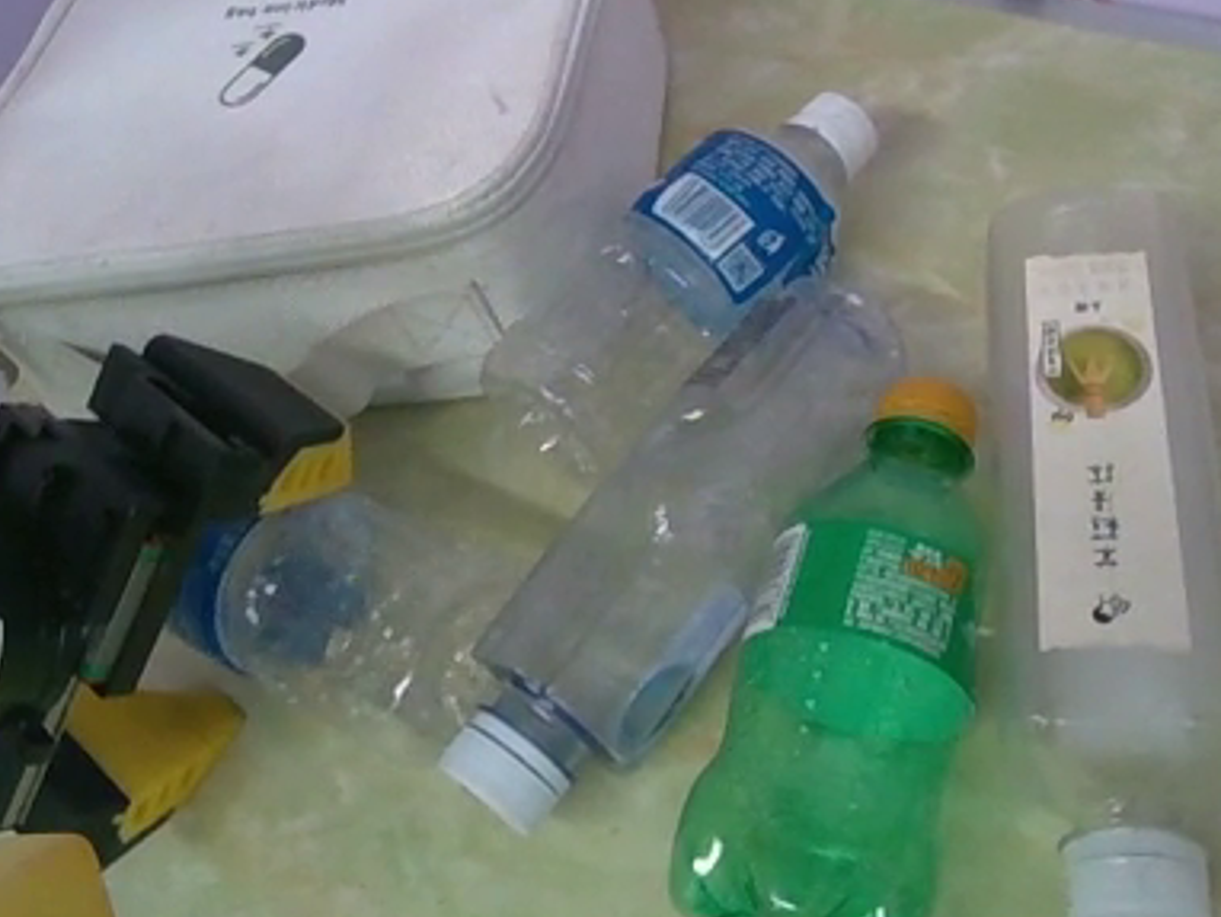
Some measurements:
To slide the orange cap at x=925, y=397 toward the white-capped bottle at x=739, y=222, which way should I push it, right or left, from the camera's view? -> Left
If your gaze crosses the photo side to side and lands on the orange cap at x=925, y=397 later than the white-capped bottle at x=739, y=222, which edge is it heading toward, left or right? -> Right
